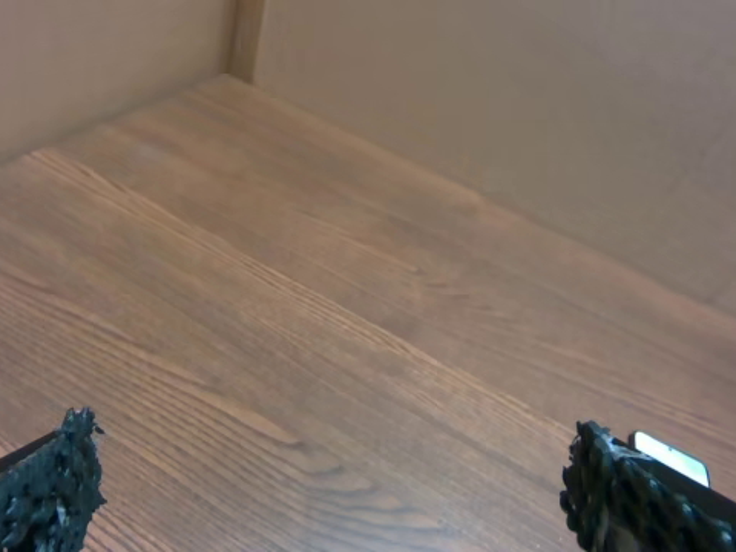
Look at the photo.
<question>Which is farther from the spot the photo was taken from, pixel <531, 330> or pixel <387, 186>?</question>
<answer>Pixel <387, 186>, by depth.</answer>
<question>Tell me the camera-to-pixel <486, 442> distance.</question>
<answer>Estimated at 46.8 cm.</answer>
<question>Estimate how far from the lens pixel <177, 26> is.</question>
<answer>Around 72.7 cm.</answer>
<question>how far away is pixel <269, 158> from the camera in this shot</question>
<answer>I'd estimate 71.2 cm.</answer>
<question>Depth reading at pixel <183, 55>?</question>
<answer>Around 77.0 cm.</answer>
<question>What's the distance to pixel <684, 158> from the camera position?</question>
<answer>68.2 cm, roughly.</answer>
